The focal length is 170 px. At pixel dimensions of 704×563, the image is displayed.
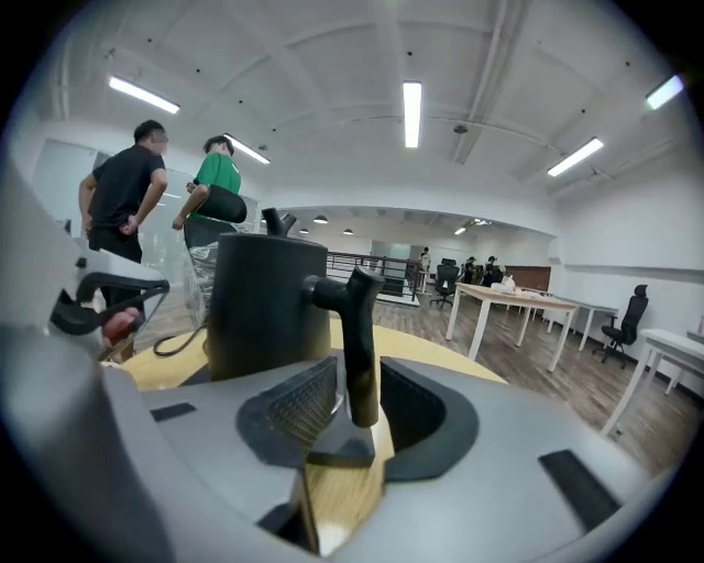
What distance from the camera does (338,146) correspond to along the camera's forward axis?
3.559 metres

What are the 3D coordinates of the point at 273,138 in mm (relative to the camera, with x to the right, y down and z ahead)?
(-2101, -3691, 3314)

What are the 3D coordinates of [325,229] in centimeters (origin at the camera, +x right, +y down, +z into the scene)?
(-105.0, -182.4, 585.8)

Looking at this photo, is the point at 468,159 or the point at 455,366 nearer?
the point at 455,366

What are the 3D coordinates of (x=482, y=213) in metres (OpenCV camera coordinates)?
(2.939, -1.505, 3.121)

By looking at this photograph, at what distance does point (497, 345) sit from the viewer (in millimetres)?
1811

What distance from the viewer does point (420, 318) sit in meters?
2.923

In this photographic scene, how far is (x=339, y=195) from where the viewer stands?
4066mm

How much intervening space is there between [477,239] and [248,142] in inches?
300.57

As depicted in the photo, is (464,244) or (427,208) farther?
(464,244)

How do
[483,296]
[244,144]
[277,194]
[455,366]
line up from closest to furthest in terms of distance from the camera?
[455,366], [483,296], [244,144], [277,194]

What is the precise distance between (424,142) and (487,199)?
195.0 centimetres

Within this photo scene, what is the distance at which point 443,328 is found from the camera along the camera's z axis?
2482mm

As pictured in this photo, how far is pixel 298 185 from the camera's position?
434.4 centimetres

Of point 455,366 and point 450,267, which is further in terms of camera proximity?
point 450,267

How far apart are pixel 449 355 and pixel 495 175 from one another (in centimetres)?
481.0

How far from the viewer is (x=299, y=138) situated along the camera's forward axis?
3368 mm

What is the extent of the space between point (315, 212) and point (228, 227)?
538.7cm

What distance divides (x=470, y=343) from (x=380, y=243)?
4.160 m

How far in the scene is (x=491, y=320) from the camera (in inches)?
115.01

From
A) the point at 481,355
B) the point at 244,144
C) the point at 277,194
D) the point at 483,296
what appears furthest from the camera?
the point at 277,194

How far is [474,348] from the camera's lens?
1.309 m

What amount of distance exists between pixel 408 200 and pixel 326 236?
3.261m
